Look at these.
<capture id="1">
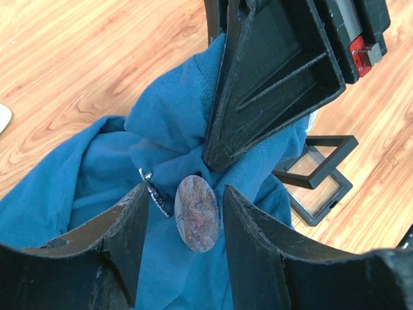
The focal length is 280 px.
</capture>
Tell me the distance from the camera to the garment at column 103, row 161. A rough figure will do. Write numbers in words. Two hundred seventy-six millimetres.
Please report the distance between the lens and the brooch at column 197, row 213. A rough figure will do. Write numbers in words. One hundred fifty-one millimetres.
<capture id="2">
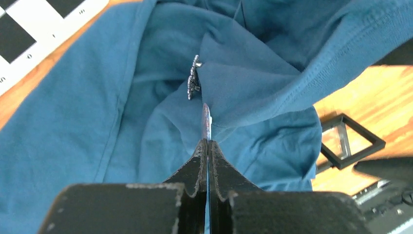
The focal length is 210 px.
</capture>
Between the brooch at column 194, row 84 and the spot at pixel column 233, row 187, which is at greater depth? The brooch at column 194, row 84.
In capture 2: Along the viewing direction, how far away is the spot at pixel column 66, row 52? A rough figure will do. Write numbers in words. Two hundred twenty millimetres.
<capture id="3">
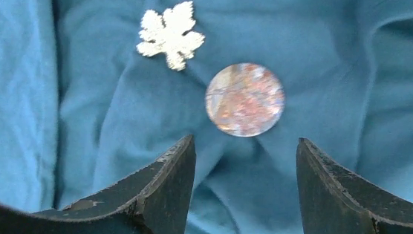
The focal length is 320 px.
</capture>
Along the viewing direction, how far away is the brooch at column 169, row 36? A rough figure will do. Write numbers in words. One hundred ninety-eight millimetres.
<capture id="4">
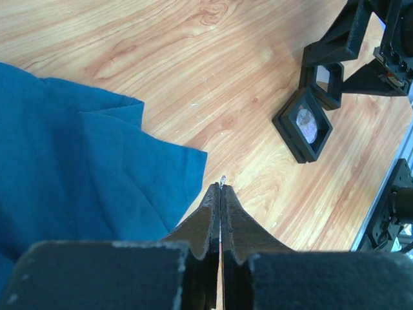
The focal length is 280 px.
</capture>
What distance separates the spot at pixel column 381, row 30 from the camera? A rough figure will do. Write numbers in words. Five hundred twenty-seven millimetres.
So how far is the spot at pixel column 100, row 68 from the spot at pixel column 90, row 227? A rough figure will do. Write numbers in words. One hundred twenty millimetres.
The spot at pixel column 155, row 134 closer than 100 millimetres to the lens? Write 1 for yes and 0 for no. 0
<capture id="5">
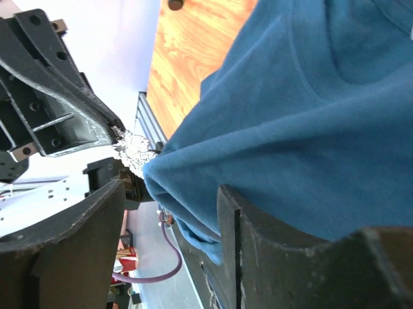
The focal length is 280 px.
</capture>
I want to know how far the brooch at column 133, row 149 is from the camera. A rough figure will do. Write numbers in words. One hundred sixty millimetres.
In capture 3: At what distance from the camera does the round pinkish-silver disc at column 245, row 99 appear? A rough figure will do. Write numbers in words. One hundred eighty-seven millimetres.
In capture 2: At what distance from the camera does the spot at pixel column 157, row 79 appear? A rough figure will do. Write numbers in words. Two hundred forty millimetres.
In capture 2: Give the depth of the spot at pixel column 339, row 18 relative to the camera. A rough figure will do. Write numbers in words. One hundred eighteen millimetres.
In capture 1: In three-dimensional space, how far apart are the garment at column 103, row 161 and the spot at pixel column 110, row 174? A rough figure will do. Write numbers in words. Fifteen millimetres.
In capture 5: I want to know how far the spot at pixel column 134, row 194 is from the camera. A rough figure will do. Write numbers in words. Four hundred fifty-five millimetres.
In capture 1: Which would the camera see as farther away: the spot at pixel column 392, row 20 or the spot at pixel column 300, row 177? The spot at pixel column 392, row 20.
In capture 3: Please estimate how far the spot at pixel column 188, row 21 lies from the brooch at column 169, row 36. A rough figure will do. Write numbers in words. Fifteen millimetres.
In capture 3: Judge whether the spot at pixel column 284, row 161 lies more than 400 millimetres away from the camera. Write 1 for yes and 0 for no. 0
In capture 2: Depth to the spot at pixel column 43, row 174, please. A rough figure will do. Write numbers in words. Two hundred thirty-one millimetres.
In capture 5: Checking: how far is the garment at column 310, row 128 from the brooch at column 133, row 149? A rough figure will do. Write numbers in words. Ninety-seven millimetres.
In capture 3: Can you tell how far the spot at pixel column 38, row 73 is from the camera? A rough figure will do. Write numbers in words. Two hundred twenty millimetres.
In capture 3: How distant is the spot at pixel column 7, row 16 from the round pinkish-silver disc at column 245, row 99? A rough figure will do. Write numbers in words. One hundred sixty-six millimetres.
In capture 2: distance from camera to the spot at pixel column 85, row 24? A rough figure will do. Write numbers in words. Two hundred twenty-eight millimetres.
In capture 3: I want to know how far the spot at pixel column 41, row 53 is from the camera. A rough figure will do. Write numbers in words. Two hundred eighteen millimetres.
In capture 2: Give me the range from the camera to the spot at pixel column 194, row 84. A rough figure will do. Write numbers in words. Two hundred thirteen millimetres.
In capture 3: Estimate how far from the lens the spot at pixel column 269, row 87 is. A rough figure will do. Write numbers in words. One hundred eighty-six millimetres.
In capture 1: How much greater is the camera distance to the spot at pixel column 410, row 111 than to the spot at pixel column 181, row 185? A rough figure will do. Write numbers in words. Two hundred fifteen millimetres.
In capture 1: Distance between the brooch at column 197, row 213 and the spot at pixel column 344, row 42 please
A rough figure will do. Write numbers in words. One hundred eight millimetres.
